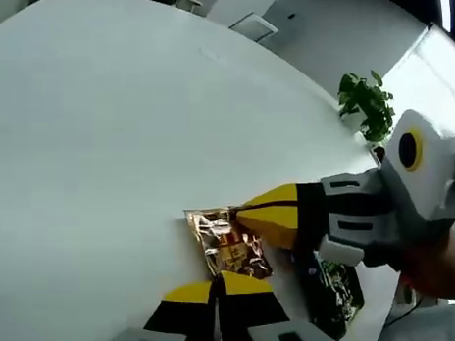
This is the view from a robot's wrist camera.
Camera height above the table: 0.123 meters
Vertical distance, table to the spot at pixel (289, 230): 0.041 meters
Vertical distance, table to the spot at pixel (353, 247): 0.070 meters
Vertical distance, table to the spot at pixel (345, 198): 0.070 meters
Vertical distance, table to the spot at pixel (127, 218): 0.000 meters
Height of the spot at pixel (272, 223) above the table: 0.033 meters
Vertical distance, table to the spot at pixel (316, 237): 0.052 meters
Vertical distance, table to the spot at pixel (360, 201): 0.079 meters
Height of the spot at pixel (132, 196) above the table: 0.000 meters
